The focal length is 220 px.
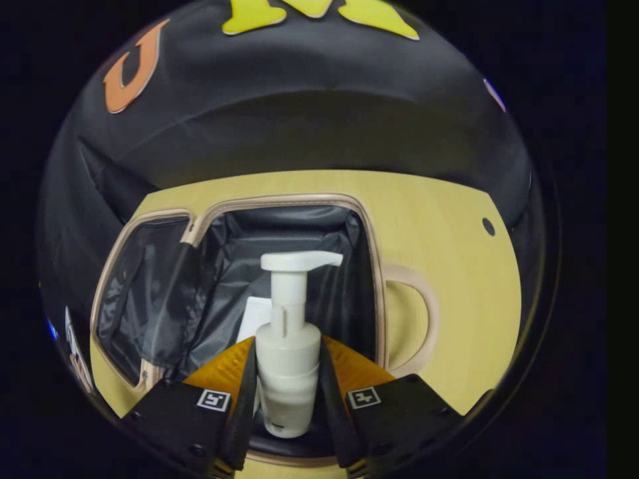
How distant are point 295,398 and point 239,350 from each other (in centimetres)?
4.8

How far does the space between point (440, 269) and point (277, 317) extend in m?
0.293

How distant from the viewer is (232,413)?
0.167 ft

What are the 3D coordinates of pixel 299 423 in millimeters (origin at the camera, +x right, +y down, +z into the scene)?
(-5, 132, 91)

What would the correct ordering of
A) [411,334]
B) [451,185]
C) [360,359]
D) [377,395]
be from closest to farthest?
1. [377,395]
2. [360,359]
3. [411,334]
4. [451,185]

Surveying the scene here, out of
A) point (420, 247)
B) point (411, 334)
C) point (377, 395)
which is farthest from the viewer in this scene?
point (420, 247)

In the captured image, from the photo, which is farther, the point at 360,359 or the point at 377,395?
the point at 360,359

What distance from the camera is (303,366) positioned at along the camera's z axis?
0.311 ft

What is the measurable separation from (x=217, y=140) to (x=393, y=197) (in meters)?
0.394

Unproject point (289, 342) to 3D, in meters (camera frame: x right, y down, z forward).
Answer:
(-0.013, 0.057, 0.096)

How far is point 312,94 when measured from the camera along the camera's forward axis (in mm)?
389

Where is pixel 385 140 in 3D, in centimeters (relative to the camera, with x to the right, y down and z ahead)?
(17.2, -28.1, 48.2)

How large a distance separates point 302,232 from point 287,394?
0.252 m

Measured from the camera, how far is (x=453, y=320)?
0.246 metres

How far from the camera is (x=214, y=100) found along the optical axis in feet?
1.072

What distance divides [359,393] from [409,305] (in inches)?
9.26

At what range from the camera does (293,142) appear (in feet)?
1.592

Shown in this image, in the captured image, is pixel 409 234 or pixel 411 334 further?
pixel 409 234

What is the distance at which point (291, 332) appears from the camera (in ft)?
0.325

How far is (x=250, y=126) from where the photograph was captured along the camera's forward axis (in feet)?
1.355

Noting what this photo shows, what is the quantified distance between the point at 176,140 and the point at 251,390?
0.527m

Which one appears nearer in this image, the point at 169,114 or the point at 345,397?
the point at 345,397

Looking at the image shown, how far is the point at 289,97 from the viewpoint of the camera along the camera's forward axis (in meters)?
0.389
